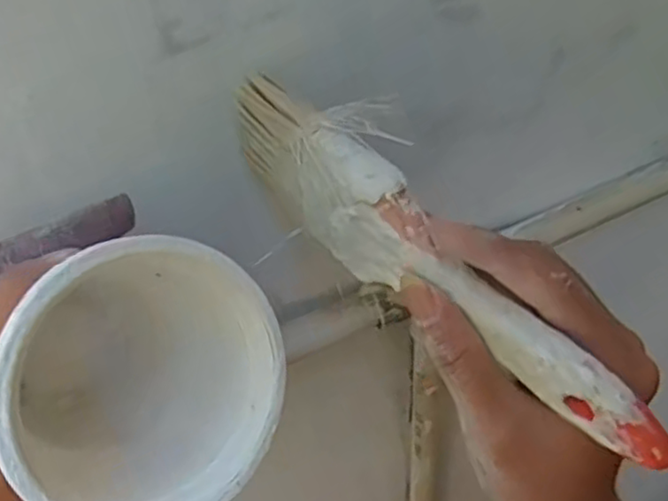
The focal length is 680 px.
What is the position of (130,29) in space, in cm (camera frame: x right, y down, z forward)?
(-8.0, -8.7, 26.8)

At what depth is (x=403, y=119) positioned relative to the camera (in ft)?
1.12

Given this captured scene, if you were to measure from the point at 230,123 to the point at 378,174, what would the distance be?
90 mm

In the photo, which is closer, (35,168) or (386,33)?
(35,168)

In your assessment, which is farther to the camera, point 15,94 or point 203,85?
point 203,85

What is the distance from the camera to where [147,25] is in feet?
0.89

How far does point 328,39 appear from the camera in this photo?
30.6 centimetres

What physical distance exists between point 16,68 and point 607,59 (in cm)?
32.5

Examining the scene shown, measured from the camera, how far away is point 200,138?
30.7cm

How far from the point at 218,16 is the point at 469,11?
0.13 metres

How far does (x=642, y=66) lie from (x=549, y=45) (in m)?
0.09

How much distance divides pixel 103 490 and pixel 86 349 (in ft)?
0.36

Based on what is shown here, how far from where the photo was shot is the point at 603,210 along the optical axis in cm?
43.7

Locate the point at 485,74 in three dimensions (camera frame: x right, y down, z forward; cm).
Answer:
(7.9, -9.2, 36.1)

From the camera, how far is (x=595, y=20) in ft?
1.28

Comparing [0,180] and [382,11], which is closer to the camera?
[0,180]

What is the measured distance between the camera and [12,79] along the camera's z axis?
0.844 ft

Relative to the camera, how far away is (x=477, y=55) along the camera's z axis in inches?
13.94

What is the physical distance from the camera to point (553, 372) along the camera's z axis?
0.754ft

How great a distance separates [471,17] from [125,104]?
17.4 centimetres

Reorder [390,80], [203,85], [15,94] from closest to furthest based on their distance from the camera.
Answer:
[15,94], [203,85], [390,80]

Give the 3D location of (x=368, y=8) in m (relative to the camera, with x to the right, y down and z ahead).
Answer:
(0.015, -0.108, 0.307)

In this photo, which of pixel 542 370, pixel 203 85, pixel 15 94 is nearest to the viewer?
pixel 542 370
